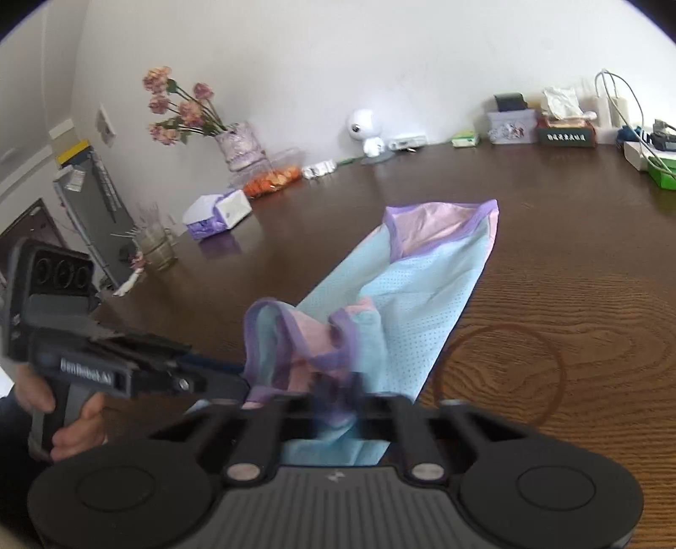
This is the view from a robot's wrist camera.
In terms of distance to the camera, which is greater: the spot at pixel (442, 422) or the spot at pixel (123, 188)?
the spot at pixel (123, 188)
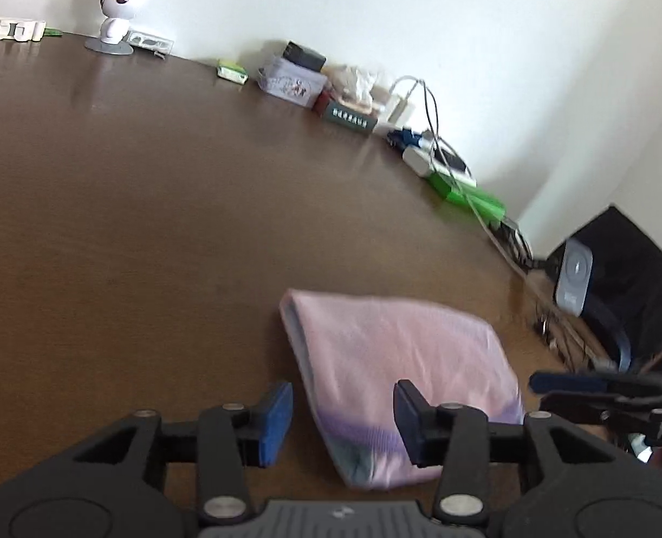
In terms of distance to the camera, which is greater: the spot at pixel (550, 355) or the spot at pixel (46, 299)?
the spot at pixel (550, 355)
